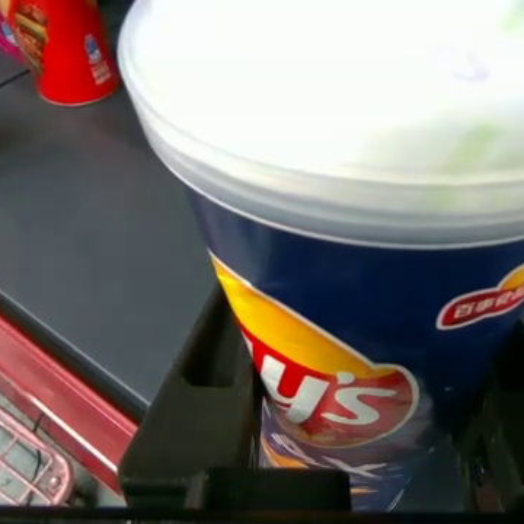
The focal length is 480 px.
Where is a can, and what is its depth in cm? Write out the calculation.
Pixel: (58, 26)
Endpoints: (24, 59), (106, 36)
Size in the image = √((106 - 24)² + (59 - 36)²) = 85 px
Actual size ≈ 6.0 cm
Distance = focal length · actual size / size in the image = 480 · 6.0 / 85 = 33.9 cm
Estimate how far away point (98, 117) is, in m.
0.37
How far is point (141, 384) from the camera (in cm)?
23.8
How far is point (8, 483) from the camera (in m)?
1.03
